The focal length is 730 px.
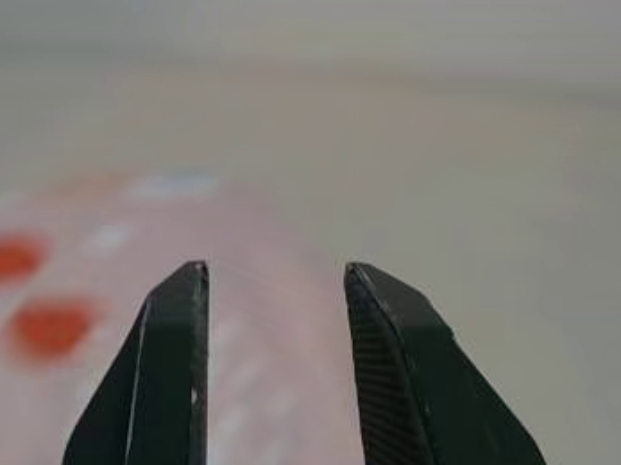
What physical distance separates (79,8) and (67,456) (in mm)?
851

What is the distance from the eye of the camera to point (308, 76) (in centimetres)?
90.0

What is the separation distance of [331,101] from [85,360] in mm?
582

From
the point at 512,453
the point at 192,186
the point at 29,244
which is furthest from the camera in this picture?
the point at 192,186

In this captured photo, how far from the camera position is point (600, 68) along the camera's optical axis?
93.6cm

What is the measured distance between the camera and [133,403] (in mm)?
76

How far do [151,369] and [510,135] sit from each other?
0.84 metres

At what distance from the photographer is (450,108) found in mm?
896

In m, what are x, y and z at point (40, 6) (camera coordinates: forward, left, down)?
(0.824, 0.323, -0.271)

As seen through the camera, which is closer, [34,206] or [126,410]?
[126,410]

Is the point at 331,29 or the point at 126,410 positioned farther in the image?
the point at 331,29

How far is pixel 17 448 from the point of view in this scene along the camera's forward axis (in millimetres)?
303

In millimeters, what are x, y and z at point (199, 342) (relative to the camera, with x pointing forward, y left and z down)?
(85, 13, 13)

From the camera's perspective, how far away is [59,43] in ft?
2.80

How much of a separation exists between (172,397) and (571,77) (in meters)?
0.95

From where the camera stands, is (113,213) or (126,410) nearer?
(126,410)

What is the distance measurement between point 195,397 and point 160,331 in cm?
1.1

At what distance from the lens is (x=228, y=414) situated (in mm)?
340

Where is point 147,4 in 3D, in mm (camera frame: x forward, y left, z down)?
(834, 193, -272)

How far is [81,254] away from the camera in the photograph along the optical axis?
396mm

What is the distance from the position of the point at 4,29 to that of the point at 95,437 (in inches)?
34.75

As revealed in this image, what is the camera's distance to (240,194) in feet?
1.66

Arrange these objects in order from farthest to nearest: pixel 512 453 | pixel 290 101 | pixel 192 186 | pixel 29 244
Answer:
1. pixel 290 101
2. pixel 192 186
3. pixel 29 244
4. pixel 512 453
